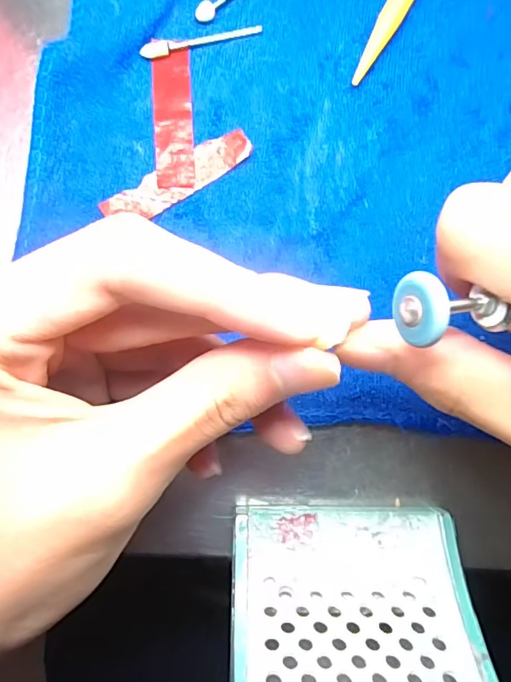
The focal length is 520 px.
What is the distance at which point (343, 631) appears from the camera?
15.5 centimetres

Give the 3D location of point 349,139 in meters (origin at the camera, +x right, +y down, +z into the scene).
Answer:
(0.036, -0.076, 0.196)

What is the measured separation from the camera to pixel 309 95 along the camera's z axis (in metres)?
0.198

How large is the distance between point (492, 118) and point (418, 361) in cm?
13.4

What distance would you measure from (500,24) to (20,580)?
249 millimetres

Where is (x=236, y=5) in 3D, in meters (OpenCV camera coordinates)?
(-0.007, -0.129, 0.200)

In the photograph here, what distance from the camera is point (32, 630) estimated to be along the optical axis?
0.127 meters

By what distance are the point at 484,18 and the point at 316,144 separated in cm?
8.6

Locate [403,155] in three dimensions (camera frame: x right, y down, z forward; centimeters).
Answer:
(5.6, -7.0, 19.6)

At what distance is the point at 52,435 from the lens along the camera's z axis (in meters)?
0.117

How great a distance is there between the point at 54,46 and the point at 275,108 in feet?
0.268

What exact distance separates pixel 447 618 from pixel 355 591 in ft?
0.093

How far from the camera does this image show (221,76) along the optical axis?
19.7cm

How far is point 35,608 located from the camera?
4.80 inches

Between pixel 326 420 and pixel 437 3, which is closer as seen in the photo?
pixel 326 420

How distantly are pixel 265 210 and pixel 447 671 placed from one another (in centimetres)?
15.7

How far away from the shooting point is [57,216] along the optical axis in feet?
0.618

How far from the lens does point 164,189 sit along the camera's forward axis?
190mm

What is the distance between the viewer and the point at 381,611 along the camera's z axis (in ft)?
0.529
